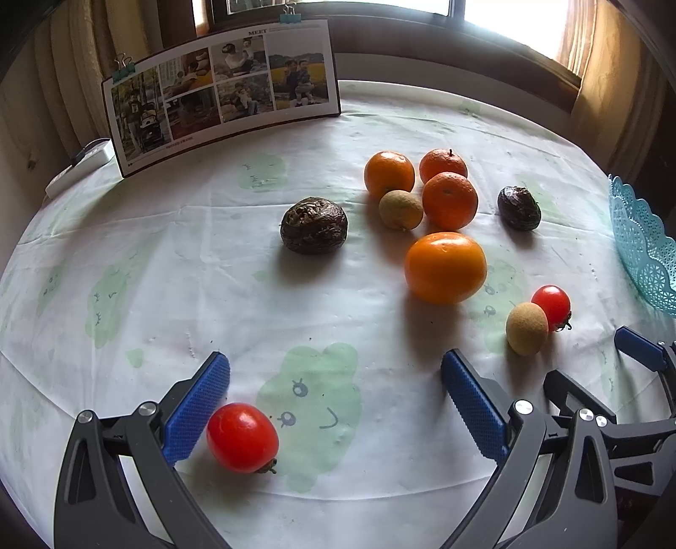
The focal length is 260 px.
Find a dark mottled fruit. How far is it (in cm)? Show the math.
Position in the image: (315, 224)
Endpoints: (281, 225), (347, 225)
Size in the image = 347 − 281 = 66 px
Real size ≈ 3.8 cm
Distance from the camera = focal length × real size / size in the image = 260 × 3.8 / 66 = 15.0 cm
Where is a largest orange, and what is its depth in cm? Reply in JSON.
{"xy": [444, 265], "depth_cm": 11.1}
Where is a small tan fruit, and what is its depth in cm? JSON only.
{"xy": [527, 328], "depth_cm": 10.3}
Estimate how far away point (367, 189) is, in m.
0.177
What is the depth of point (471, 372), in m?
0.085
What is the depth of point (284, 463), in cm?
8.8
